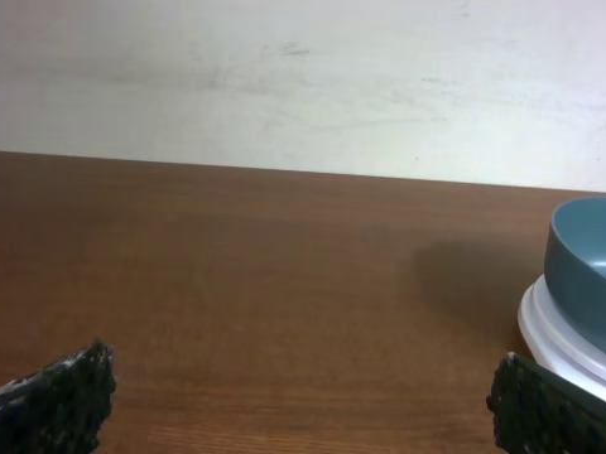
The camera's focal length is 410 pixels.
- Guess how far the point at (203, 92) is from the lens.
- about 0.581 meters
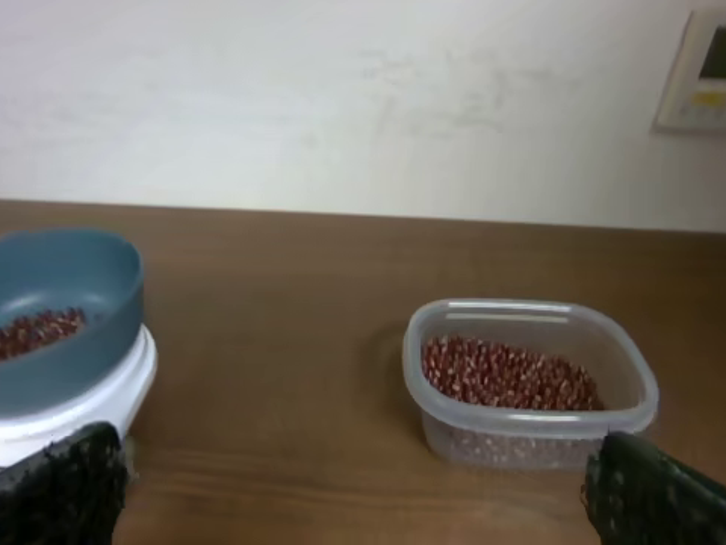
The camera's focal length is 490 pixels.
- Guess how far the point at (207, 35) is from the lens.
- about 0.556 meters
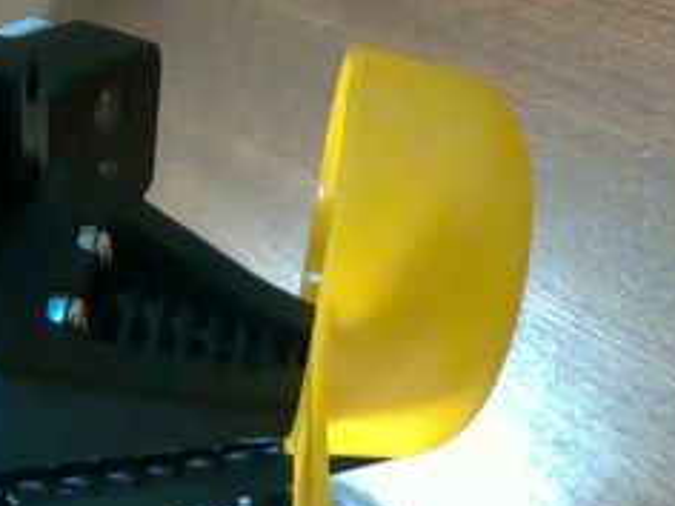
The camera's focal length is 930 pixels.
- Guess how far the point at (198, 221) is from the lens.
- about 0.542 meters
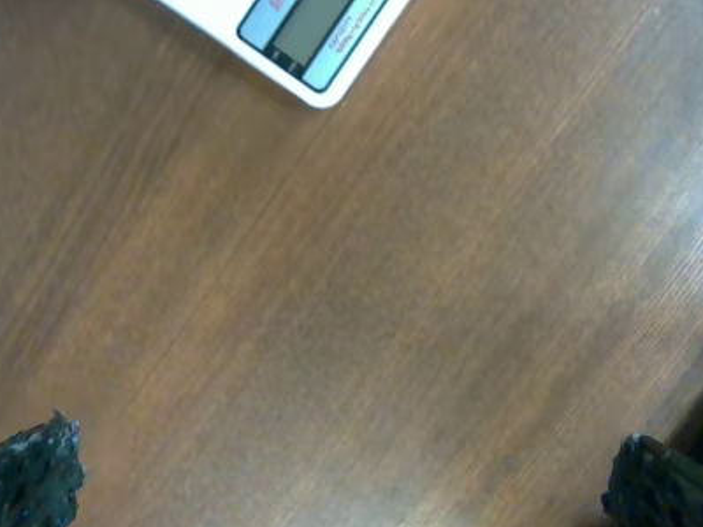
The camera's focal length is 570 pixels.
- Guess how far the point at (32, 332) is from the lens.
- about 0.328 meters
